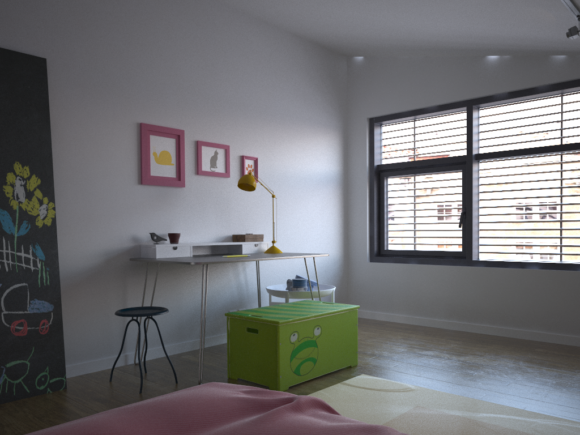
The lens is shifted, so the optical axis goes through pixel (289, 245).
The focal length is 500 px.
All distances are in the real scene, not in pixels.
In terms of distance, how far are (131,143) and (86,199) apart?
1.73ft

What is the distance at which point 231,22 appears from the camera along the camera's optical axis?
4235 mm

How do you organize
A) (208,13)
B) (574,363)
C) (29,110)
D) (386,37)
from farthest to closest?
(386,37) → (208,13) → (574,363) → (29,110)

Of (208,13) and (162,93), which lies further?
(208,13)

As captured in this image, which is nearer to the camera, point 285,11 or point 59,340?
point 59,340

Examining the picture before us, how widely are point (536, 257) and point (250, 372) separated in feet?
9.19

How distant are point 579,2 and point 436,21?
40.4 inches

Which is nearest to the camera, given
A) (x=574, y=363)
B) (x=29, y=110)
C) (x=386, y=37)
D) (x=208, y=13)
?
(x=29, y=110)

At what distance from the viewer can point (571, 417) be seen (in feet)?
8.16

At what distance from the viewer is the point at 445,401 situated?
2712mm

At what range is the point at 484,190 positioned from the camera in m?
4.65

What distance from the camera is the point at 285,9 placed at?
13.2ft

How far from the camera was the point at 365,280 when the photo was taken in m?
5.36

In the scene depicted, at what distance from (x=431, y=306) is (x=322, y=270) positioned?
1.14 m

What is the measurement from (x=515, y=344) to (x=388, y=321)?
1.35 m

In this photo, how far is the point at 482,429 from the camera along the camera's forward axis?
7.65 ft

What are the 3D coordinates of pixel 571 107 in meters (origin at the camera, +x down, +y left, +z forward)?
(-1.14, -2.33, 4.15)

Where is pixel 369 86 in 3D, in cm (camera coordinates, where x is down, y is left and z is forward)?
(-166, -83, 526)

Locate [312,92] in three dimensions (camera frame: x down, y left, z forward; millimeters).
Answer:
(-1528, -224, 5026)

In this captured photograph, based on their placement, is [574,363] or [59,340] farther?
[574,363]

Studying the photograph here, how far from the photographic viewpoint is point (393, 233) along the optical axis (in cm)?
531

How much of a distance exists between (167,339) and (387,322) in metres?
2.34

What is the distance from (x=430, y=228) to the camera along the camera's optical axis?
503 cm
